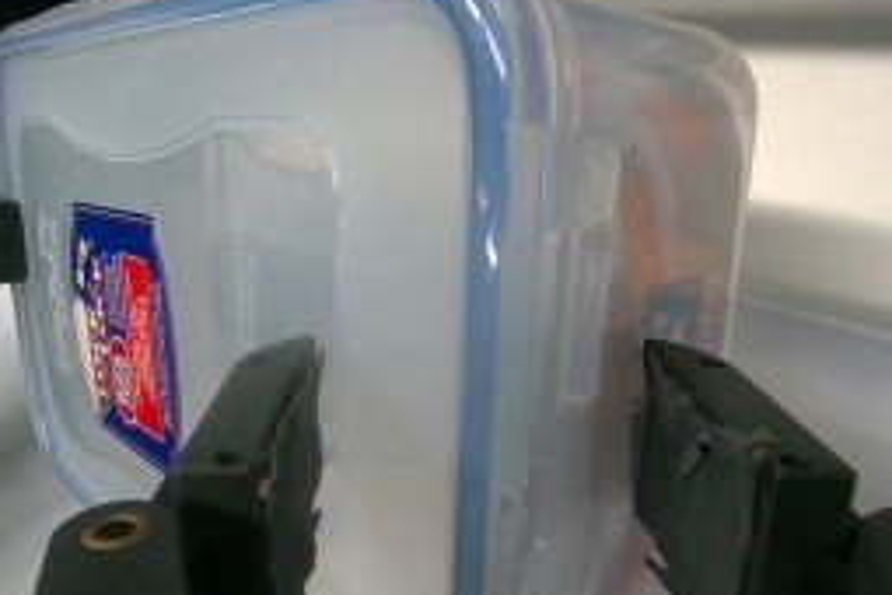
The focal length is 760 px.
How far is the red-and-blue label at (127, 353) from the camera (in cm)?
18.2
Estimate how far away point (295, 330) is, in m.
0.108
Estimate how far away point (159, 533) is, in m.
0.065
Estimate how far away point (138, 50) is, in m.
0.138
